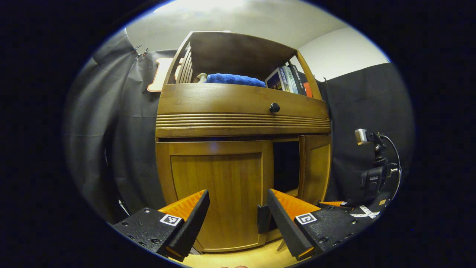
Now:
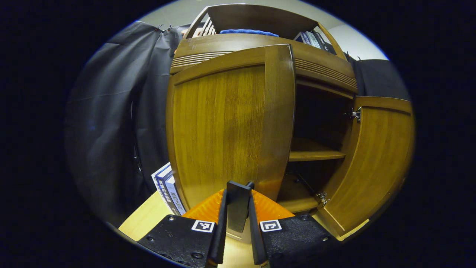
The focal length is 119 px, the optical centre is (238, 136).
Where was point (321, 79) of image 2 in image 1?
[303, 132]
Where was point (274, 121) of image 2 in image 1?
hidden
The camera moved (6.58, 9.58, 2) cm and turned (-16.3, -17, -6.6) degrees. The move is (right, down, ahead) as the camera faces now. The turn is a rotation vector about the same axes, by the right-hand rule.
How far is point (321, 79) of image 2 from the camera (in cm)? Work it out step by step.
In image 1: (303, 132)
Lens distortion: too large to triangulate
Estimated depth: about 20.8 cm
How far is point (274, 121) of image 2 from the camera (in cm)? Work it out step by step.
In image 1: hidden, so can't triangulate
Estimated depth: about 12.4 cm
